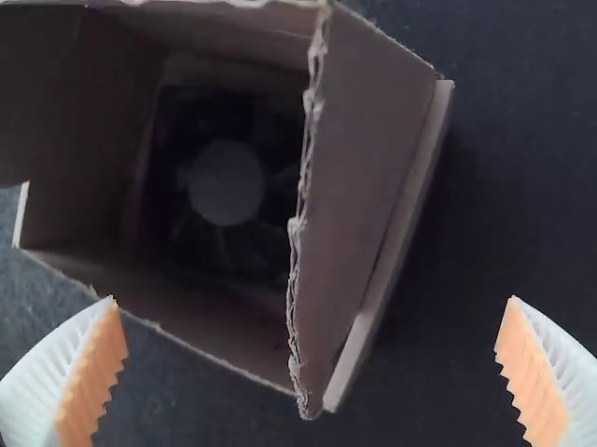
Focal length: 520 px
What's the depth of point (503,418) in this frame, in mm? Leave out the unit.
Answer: 248
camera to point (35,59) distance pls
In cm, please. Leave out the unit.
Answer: 18.4
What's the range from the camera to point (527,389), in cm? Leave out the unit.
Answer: 10.6
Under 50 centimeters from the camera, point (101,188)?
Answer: yep
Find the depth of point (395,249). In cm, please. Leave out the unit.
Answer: 17.2
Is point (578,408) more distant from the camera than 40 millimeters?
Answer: yep
